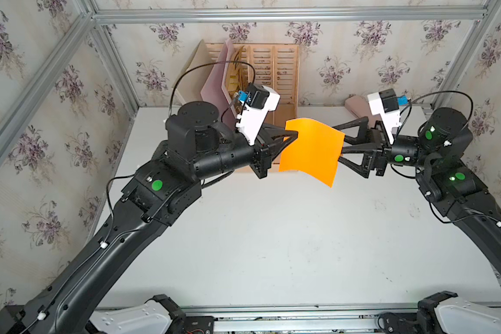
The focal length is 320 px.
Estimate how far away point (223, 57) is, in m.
0.955
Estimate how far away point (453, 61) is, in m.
1.125
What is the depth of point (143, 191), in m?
0.431
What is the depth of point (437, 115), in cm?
52.5
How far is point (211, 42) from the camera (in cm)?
104.5
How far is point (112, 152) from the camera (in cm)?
110.9
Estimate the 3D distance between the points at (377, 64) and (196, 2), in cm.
65.7
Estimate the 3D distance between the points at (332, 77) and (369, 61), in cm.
14.4
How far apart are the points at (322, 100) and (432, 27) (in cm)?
44.4
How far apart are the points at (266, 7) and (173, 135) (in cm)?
69.7
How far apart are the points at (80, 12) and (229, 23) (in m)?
0.429
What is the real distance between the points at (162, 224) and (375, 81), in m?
0.986
